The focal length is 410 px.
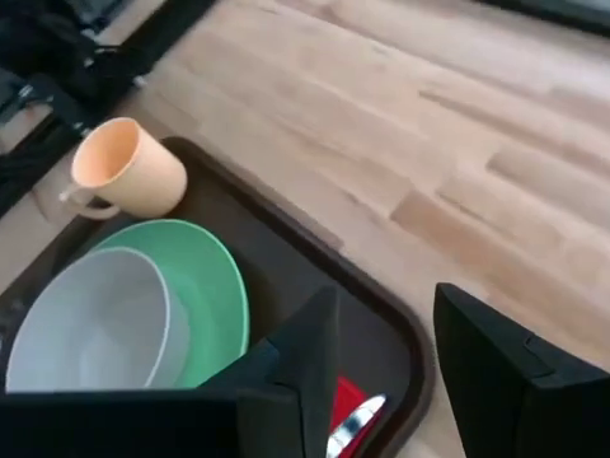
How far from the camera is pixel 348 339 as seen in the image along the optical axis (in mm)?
352

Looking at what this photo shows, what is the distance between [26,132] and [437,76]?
619mm

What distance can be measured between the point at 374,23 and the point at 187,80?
26.9 centimetres

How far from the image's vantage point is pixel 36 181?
0.625 m

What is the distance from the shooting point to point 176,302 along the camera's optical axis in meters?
0.369

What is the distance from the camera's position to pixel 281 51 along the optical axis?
54.8 centimetres

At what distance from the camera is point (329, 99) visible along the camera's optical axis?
48.1 cm

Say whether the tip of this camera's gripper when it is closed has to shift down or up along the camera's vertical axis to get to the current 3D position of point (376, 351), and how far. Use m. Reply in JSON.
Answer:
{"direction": "down", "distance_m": 0.083}

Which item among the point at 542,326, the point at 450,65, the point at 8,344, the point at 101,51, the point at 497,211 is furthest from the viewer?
the point at 101,51

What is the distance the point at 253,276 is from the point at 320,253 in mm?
75

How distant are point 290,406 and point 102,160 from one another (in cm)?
48.3

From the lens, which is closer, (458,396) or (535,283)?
(458,396)

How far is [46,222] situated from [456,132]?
1.742 ft

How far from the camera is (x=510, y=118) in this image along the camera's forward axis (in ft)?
1.252

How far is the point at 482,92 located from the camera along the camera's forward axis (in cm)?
40.6

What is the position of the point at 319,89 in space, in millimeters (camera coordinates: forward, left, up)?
(494, -19, 166)

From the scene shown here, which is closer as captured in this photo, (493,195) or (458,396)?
(458,396)

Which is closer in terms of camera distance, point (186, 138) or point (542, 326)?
point (542, 326)

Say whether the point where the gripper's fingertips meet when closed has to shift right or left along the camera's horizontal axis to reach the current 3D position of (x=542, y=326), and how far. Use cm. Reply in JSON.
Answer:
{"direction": "right", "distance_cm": 16.0}

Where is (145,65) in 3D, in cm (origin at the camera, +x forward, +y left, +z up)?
(64.0, 23.5, 24.3)

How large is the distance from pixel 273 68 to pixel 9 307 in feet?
1.408

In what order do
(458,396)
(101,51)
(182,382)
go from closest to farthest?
(458,396) < (182,382) < (101,51)

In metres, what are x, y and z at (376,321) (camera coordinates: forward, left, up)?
(0.348, -0.062, -0.079)

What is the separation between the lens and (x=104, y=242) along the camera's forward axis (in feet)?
1.496

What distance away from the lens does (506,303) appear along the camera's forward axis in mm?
315

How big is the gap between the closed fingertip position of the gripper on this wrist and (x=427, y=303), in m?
0.250

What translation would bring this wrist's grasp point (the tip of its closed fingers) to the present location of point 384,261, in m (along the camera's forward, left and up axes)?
(0.263, -0.051, -0.010)
